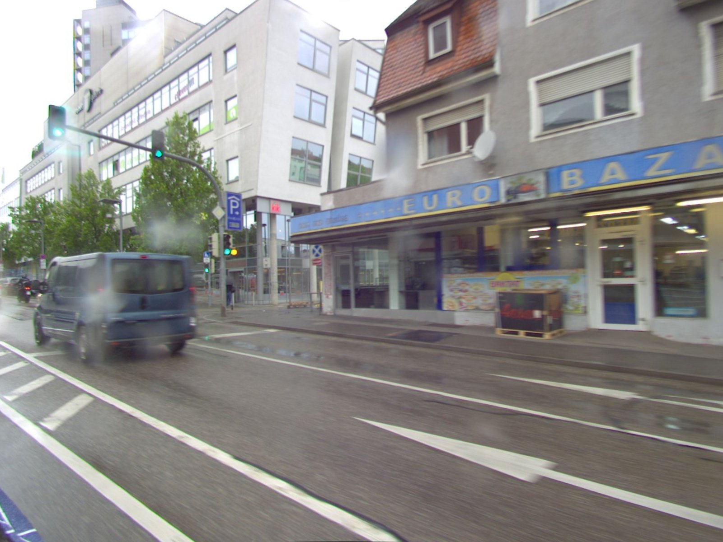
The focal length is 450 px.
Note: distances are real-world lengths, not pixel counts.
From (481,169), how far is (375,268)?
10.6 meters

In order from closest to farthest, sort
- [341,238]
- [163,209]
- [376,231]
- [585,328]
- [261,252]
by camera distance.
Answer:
[585,328], [376,231], [341,238], [163,209], [261,252]

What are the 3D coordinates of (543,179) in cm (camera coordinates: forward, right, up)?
(941, 374, 184)

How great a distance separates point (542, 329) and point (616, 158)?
11.8 feet

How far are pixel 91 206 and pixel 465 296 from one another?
39.7m

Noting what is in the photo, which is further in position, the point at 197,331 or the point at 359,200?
the point at 359,200

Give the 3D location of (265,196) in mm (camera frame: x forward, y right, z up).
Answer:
(30307, -6508, 4877)

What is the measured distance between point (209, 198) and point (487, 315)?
72.8 feet

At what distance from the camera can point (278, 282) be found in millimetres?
31890

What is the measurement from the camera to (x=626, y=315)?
9703mm

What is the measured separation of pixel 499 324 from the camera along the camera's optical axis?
10.4 m

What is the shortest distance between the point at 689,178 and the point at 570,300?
3570 mm

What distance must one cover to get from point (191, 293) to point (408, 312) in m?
7.29

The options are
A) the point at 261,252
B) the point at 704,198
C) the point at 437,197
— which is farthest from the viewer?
the point at 261,252

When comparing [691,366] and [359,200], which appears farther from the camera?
[359,200]

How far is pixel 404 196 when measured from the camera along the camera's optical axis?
1185cm

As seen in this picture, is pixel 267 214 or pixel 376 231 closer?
pixel 376 231

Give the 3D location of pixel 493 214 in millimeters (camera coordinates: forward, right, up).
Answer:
(10172, 2944, 1236)

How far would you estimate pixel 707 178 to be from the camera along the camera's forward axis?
7572 mm

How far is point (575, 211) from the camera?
9.89 meters

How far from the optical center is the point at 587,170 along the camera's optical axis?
889cm

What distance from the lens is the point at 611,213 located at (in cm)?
994

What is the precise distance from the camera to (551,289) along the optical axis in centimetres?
1066
